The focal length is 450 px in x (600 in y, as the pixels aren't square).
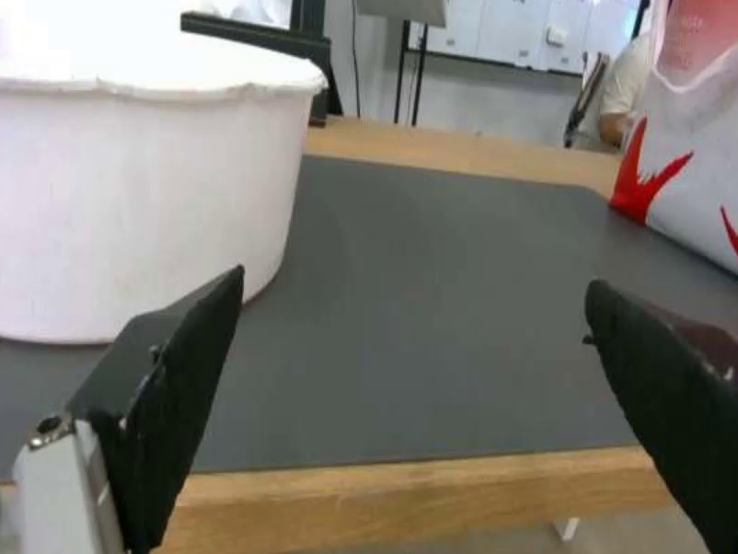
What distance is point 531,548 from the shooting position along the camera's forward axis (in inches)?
44.47

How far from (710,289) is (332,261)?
31.9 centimetres

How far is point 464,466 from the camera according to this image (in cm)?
17.9

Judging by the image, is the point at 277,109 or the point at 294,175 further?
the point at 294,175

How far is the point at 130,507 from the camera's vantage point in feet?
0.254

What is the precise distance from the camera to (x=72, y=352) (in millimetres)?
198

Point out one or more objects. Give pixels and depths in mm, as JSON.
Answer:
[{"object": "bowl", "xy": [113, 190], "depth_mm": 178}]

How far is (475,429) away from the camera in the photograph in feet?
0.645

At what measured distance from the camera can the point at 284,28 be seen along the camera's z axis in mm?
684

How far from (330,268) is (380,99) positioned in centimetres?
289.7

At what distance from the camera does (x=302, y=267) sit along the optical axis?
29.5 centimetres

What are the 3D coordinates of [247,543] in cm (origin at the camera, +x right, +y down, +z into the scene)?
(-4.5, 7.4, 16.2)

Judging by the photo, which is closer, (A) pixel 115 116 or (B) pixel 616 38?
(A) pixel 115 116

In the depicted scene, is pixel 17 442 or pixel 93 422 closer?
pixel 93 422

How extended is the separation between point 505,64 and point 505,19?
0.212 meters

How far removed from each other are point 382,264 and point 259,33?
1.383 feet

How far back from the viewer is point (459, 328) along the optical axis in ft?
0.861

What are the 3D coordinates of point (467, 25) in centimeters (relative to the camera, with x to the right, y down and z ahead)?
(62.6, -118.8, 281.5)
